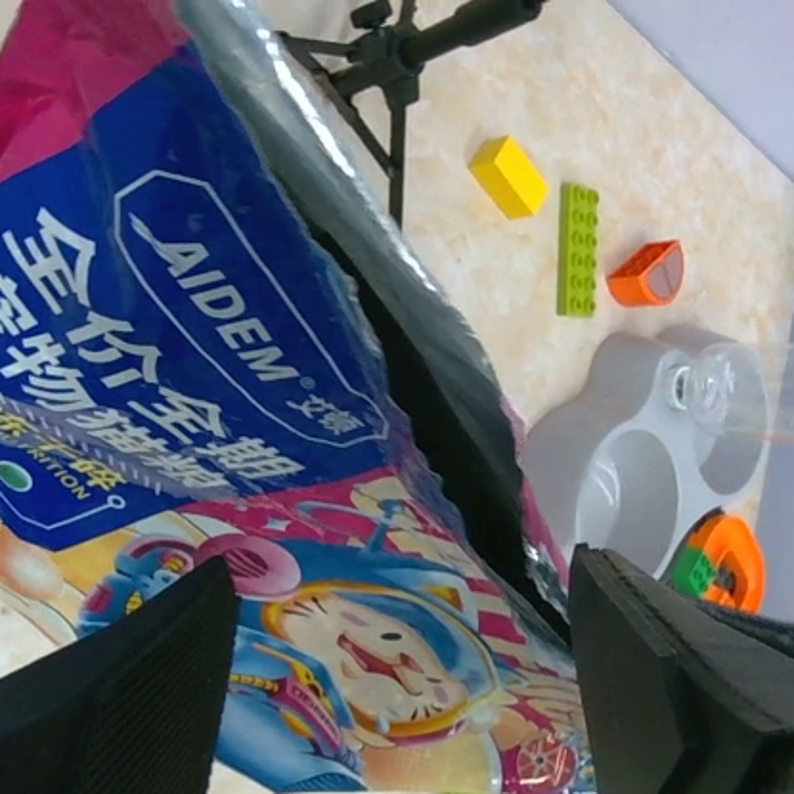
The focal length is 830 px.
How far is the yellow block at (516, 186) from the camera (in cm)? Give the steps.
True size ≈ 5.6 cm
Opposite edges: (485, 143), (535, 211)
Apparent size = √((535 − 485)² + (211 − 143)²) = 84 px
Distance from the camera = focal length × true size / apparent size = 830 × 5.6 / 84 = 55.3 cm
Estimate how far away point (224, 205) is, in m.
0.139
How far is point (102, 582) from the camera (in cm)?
26.7
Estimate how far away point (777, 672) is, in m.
0.090
